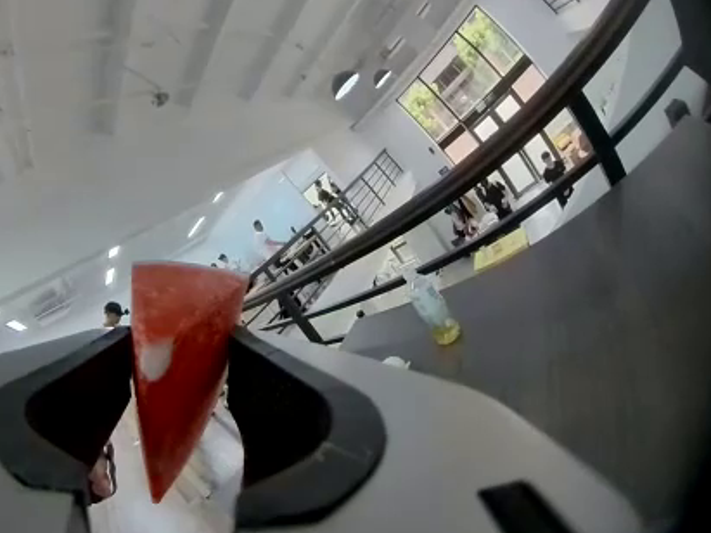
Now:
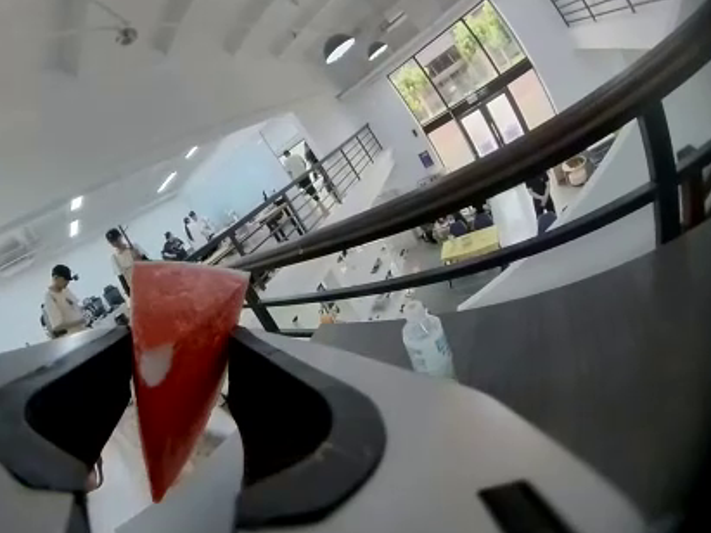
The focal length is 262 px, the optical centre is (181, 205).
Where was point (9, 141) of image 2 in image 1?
[57, 195]
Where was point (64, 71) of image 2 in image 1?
[102, 131]
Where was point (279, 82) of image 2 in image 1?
[294, 122]
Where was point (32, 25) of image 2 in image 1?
[74, 92]
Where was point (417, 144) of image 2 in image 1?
[435, 161]
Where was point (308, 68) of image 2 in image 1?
[320, 104]
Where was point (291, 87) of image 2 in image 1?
[306, 125]
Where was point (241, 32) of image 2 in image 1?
[254, 81]
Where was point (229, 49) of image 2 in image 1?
[245, 98]
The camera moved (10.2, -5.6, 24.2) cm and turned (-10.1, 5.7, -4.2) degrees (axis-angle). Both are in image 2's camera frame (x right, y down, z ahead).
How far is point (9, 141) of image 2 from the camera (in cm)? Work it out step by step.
Match in image 1: (57, 195)
Lens distortion: too large to triangulate
Depth by eye ≈ 232.5 cm
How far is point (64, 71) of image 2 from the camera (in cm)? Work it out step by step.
Match in image 1: (102, 131)
Lens distortion: too large to triangulate
Depth by eye ≈ 270.6 cm
